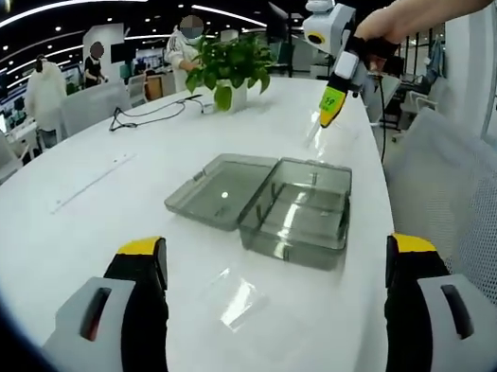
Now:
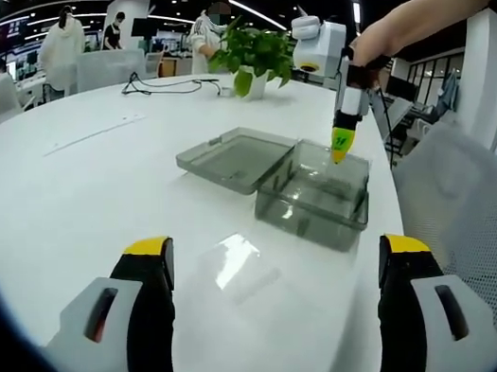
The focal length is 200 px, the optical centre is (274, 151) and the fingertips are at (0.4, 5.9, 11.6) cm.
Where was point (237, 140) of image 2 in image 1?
[221, 167]
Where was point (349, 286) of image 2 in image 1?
[337, 302]
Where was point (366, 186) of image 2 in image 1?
[349, 201]
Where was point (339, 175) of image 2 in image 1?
[324, 186]
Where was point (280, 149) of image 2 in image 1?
[262, 170]
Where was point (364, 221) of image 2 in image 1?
[343, 247]
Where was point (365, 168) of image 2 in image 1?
[348, 178]
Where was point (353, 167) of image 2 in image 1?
[337, 176]
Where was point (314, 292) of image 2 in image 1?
[303, 312]
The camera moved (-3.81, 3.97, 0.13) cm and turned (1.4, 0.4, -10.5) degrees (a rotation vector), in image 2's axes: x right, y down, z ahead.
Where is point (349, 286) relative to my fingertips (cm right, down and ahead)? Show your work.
In image 1: (337, 302)
Lens distortion: too large to triangulate
Depth: about 14.6 cm
Right of the camera: about 7.1 cm
Down from the camera: about 12.7 cm
Offset = (right, down, depth) - fingertips = (7.1, 12.7, 14.6) - (0.4, 5.9, 11.6) = (6.7, 6.8, 3.0) cm
Would closing now pinch that exact spot? no
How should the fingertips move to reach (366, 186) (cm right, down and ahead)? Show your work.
In image 1: (349, 201)
Lens distortion: small
Without the rotation = (349, 201) rotated by (-1.4, -0.4, 10.5) degrees = (337, 219)
Parallax in y = 219 - 186 = 33 px
Pixels from centre = 219 - 151 = 68 px
Depth = (focal length * move down - pixels from centre * move ahead) / parallax = (200 * 3.97 - 68 * 0.13) / 33 = (794 - 8.84) / 33 = 785.16 / 33 = 23.8 cm
Right of the camera: about 12.0 cm
Down from the camera: about 4.7 cm
Offset = (right, down, depth) - fingertips = (12.0, 4.7, 23.8) - (0.4, 5.9, 11.6) = (11.6, -1.2, 12.2) cm
Would closing now pinch that exact spot? no
